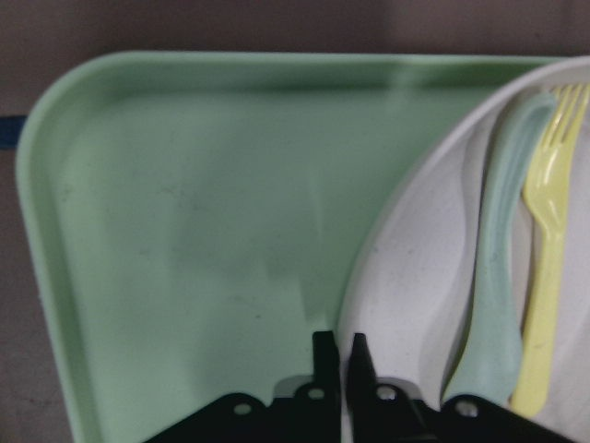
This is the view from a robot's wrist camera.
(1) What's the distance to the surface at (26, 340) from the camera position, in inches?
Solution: About 6.1 in
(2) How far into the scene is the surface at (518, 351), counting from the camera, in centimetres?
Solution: About 20.1 cm
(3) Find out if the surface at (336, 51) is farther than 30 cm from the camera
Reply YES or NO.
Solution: NO
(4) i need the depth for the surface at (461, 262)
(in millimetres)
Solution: About 188 mm
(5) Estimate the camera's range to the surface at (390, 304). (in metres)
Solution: About 0.177 m
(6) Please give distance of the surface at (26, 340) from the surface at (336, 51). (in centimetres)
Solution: About 16.1 cm
